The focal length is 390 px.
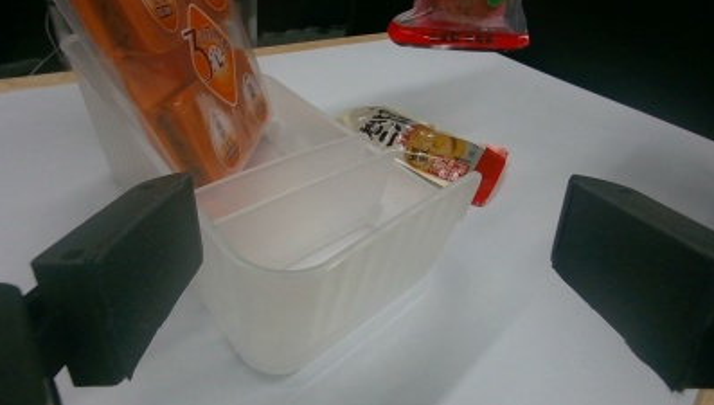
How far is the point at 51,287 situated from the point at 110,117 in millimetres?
181

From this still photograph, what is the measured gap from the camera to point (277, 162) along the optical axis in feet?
0.697

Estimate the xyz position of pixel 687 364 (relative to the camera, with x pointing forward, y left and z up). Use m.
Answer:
(0.061, -0.051, -0.025)

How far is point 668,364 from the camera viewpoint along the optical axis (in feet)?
0.211

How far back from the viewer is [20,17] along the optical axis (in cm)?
160.9

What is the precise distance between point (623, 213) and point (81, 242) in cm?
9.3

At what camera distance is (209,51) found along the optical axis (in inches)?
9.07

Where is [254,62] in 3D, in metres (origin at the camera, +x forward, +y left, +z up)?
(0.293, 0.078, 0.106)

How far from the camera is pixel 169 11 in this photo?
0.194 meters

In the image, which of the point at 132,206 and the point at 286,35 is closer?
the point at 132,206

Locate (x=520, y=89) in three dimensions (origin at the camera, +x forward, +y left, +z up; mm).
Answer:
(553, -231, 160)

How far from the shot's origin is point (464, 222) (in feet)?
0.998

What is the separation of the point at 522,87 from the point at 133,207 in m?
0.586

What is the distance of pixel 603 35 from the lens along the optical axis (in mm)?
709

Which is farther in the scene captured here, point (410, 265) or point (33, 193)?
point (33, 193)

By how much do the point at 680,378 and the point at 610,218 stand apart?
0.027 m

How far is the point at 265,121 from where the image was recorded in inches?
11.75

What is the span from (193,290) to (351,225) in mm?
104

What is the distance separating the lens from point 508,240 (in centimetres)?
29.6

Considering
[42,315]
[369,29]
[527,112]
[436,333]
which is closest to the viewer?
[42,315]

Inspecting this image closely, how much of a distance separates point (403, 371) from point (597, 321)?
13.8cm

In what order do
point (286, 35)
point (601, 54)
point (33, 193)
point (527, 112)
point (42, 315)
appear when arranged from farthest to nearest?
point (286, 35), point (601, 54), point (527, 112), point (33, 193), point (42, 315)
